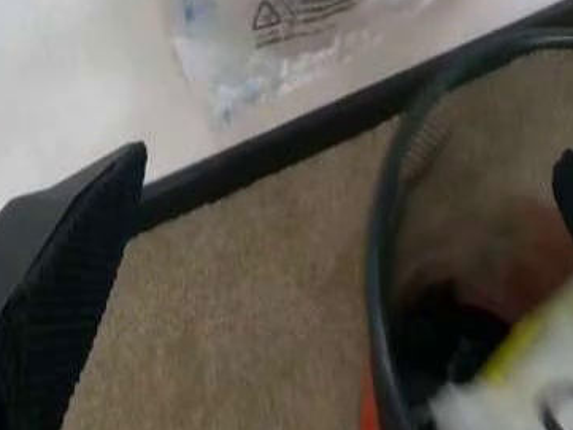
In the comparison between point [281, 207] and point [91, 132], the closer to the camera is point [91, 132].
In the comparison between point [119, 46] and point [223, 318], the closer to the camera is point [119, 46].
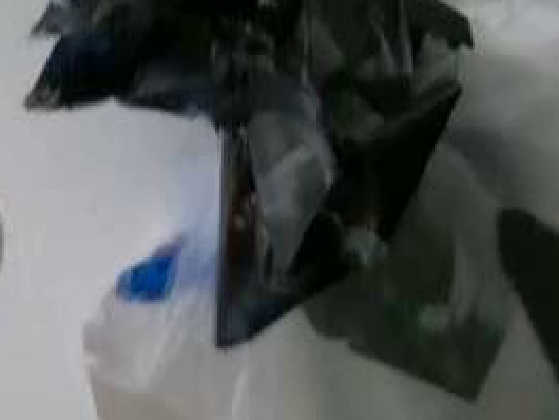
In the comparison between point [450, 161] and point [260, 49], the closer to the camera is point [260, 49].
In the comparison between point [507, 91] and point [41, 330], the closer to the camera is point [507, 91].
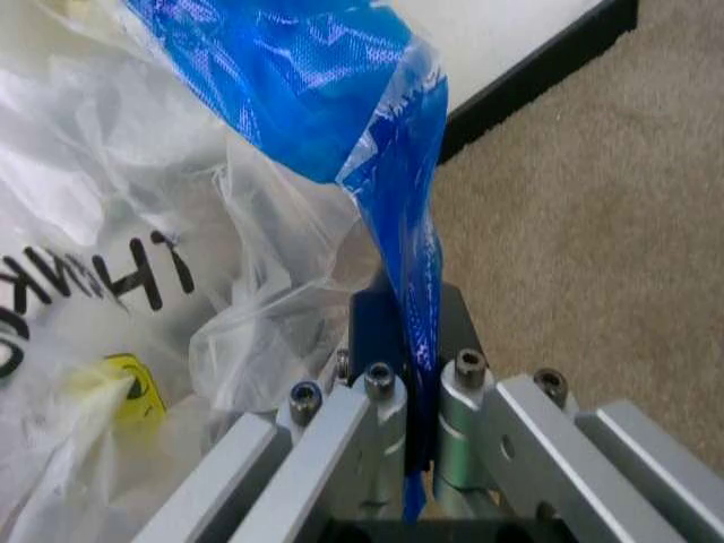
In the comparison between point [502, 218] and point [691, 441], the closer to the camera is point [691, 441].
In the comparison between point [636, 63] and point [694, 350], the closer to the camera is point [694, 350].
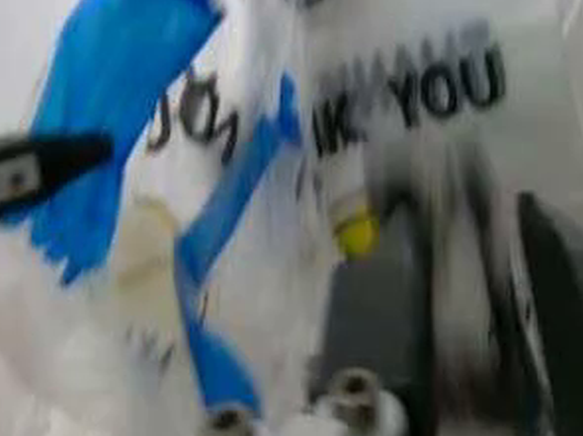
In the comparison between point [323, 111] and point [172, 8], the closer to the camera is point [172, 8].
